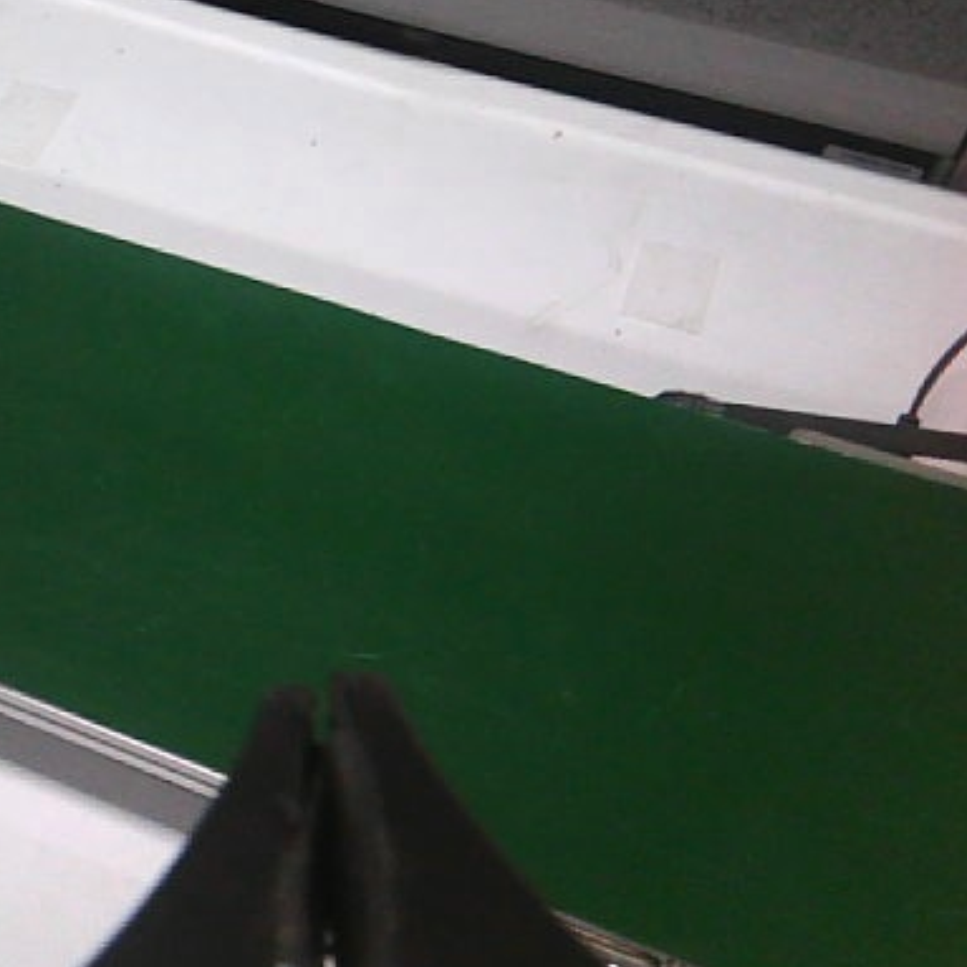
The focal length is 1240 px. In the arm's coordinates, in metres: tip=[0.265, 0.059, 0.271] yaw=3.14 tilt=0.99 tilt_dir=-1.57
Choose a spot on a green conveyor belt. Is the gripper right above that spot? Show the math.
Green conveyor belt: at (730, 672)
Where the gripper would land: below the picture
Gap right in the picture ≈ 0.098 m
Gap up in the picture ≈ 0.096 m
Picture right, in the arm's axes = (cos(yaw), sin(yaw)) = (cos(3.14), sin(3.14)) = (-1.000, 0.002)
Picture up, in the arm's axes = (-sin(yaw), cos(yaw)) = (-0.002, -1.000)
Move = gap right × picture right + gap up × picture up = 0.098 × (-1.000, 0.002) + 0.096 × (-0.002, -1.000) = (-0.098, -0.096) m
Goal = tip + move = (0.265, 0.059) + (-0.098, -0.096) = (0.167, -0.037) m
Length of the move = √((-0.098)² + (-0.096)²) = 0.137 m
Lined up (within 0.02 m)? 0.137 ≥ 0.02, so no
